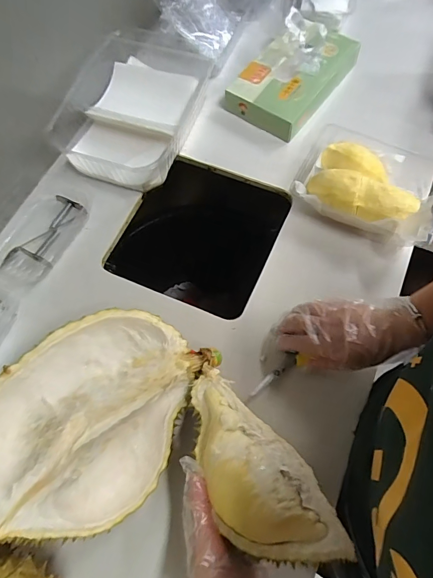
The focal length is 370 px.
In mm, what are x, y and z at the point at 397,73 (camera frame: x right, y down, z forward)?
(347, -411, 720)

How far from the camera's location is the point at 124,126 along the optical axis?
0.655 metres

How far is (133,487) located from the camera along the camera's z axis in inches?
16.65

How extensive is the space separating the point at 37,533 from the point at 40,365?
16.2 centimetres

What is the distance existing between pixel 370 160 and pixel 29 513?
629 millimetres

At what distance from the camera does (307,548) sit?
1.092ft

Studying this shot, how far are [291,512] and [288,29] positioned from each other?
2.464 feet

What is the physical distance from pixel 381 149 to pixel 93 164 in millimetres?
451

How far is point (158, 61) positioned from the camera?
71.3cm

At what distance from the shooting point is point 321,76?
2.248ft

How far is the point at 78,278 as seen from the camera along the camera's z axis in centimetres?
58.0

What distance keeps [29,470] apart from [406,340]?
40.6cm

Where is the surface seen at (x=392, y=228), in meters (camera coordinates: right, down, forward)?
(0.256, -0.087, 0.535)

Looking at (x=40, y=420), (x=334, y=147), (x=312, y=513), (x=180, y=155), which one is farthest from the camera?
(x=180, y=155)

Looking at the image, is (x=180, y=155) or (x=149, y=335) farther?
(x=180, y=155)

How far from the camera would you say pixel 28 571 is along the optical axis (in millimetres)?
326

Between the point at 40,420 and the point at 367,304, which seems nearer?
the point at 40,420

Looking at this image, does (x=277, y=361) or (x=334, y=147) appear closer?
(x=277, y=361)

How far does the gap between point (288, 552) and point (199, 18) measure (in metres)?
0.841

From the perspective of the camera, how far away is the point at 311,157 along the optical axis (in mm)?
630

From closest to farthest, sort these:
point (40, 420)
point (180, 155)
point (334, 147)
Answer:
point (40, 420) → point (334, 147) → point (180, 155)

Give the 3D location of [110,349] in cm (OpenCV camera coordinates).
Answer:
(-13.3, 7.7, 47.9)

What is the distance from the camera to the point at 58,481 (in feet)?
1.176
